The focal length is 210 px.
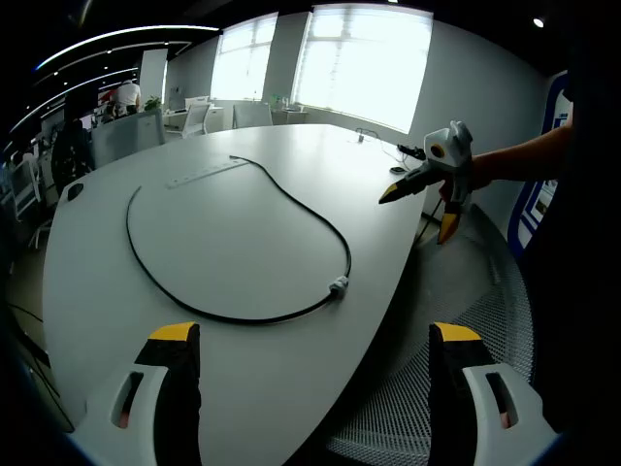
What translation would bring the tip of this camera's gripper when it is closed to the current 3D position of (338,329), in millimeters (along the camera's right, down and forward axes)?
(28, 65, 130)

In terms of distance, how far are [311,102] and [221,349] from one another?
3.14 m

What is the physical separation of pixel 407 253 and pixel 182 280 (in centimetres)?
41.9

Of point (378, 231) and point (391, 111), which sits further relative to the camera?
point (391, 111)

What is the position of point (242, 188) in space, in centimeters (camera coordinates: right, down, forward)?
(-18.8, -11.9, 50.2)

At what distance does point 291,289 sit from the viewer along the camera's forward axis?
0.938ft

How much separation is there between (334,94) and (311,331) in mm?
2888

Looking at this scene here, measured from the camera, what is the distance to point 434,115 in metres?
1.62

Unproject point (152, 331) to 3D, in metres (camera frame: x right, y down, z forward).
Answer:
(-0.206, 0.123, 0.178)

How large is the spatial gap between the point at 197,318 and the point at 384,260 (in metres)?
0.33

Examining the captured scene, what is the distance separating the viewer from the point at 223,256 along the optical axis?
0.31m

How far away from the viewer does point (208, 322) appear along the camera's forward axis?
0.707 ft

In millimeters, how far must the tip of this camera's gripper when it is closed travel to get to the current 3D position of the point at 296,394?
127

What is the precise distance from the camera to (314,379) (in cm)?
18.8

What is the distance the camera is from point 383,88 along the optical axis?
1881 millimetres

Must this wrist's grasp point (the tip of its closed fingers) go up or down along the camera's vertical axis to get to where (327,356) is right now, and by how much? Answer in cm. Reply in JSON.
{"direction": "down", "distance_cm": 8.7}

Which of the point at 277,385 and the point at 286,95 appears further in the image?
the point at 286,95

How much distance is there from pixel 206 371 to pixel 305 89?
3.29 m

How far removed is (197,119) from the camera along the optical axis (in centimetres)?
210.8

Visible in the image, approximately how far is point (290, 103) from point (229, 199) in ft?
9.86

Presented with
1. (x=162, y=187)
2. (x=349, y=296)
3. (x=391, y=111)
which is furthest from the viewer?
(x=391, y=111)

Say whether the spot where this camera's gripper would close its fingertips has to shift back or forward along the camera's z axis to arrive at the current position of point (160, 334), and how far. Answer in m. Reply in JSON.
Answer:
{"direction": "back", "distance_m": 0.043}

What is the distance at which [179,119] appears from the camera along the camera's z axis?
3.04m

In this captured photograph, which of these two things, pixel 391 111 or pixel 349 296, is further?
pixel 391 111

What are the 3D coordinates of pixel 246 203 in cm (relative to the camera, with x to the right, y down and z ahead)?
(-15.5, -7.2, 45.0)

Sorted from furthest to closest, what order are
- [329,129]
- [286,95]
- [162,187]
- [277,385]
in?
[286,95], [329,129], [162,187], [277,385]

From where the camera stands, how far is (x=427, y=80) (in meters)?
1.46
